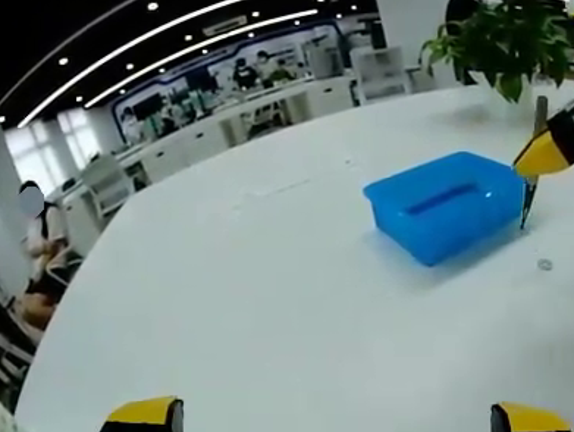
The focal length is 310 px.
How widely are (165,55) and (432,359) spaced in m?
6.042

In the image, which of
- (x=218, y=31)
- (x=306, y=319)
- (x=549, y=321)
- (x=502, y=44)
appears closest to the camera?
(x=549, y=321)

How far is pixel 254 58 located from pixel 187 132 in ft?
10.133

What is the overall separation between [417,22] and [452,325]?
11.565 feet

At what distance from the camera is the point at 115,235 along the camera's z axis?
0.746 meters

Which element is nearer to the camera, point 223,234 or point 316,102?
point 223,234

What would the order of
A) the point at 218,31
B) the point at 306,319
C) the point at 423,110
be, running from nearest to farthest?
the point at 306,319, the point at 423,110, the point at 218,31

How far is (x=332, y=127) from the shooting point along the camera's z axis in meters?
0.923

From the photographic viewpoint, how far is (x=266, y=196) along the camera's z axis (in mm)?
581

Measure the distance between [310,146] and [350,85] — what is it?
2.094 m

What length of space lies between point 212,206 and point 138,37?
15.463ft

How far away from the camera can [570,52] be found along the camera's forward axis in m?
0.412

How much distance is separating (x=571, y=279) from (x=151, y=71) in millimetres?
6141

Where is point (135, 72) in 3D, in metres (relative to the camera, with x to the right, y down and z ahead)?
(-2.911, -2.710, 4.885)

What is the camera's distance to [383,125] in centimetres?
78.6

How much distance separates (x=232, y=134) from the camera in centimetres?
324.7

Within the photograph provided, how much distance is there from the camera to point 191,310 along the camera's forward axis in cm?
35.0

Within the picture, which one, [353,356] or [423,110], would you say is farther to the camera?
[423,110]

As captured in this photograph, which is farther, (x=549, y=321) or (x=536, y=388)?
(x=549, y=321)

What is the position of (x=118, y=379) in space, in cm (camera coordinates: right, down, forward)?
(-20.5, 17.6, 28.4)

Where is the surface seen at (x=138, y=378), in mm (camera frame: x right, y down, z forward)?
(-170, 167, 277)

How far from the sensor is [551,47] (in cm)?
40.9

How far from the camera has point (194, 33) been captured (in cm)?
468.2
